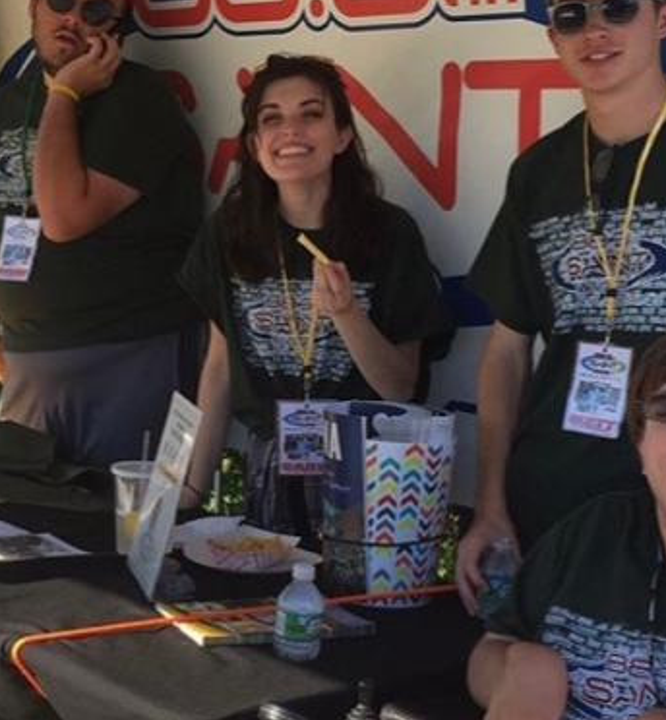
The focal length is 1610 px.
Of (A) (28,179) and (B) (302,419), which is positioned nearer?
(B) (302,419)

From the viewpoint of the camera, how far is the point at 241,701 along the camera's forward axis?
1950mm

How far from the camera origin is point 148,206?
352cm

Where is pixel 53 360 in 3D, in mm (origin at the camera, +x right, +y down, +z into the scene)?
(-616, 2, 3557)

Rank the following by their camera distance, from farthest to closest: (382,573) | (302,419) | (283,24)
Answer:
(283,24), (302,419), (382,573)

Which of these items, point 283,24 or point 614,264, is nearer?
point 614,264

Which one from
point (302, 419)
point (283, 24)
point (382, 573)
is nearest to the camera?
point (382, 573)

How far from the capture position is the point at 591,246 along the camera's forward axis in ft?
8.04

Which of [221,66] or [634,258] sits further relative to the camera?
[221,66]

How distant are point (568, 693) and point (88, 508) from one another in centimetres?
123

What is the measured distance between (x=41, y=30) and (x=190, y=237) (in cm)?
56

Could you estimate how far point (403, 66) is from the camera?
3395 mm

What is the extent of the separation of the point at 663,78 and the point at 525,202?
0.30 metres

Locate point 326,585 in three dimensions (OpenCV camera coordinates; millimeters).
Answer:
(-10, 344, 2450)

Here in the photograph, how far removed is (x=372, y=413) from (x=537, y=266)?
353 mm

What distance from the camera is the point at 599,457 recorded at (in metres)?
2.41

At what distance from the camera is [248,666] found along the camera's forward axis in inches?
82.4

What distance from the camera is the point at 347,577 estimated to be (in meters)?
2.41

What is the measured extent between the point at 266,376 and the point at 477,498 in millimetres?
594

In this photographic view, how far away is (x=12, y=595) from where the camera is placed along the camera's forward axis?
7.70 ft

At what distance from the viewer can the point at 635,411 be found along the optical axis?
6.42ft

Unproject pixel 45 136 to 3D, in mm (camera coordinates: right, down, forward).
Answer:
(-605, -471, 3406)

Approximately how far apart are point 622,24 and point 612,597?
2.98 feet
